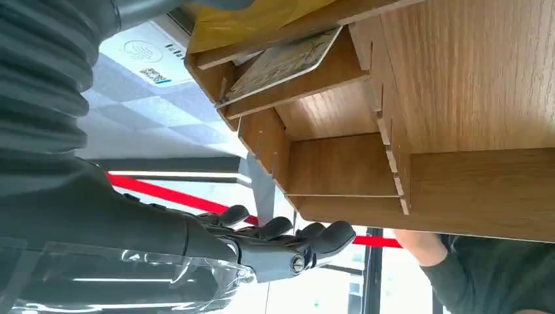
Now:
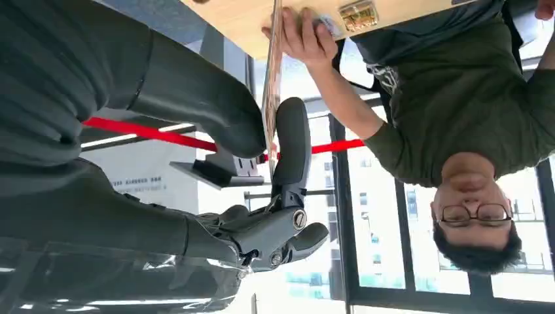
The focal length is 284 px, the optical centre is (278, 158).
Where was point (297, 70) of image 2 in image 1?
hidden
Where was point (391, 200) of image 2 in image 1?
[425, 298]
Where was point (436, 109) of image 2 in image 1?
[506, 256]
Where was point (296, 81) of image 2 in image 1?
hidden
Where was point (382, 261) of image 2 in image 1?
out of view
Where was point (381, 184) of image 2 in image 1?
[416, 277]
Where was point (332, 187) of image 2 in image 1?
[361, 270]
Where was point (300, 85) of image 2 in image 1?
hidden
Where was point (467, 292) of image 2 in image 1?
out of view
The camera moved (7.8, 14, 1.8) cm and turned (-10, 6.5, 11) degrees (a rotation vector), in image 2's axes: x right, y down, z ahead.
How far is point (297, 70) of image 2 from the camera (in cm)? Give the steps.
In image 1: hidden, so can't triangulate
Depth ≈ 258.5 cm
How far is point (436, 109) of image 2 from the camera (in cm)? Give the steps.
In image 1: (506, 256)
Lens distortion: small
With the camera's turn undone = (506, 256) rotated by (10, -6.5, -11) degrees = (460, 161)
Disparity in y = 161 − 109 = 52 px
Pixels from centre = 161 − 158 = 3 px
Depth = (focal length × move down − pixels from centre × move ahead) ÷ disparity = (284 × 14 − 3 × 1.8) ÷ 52 = (3976 − 5.4) ÷ 52 = 3970.6 ÷ 52 = 76.4 cm
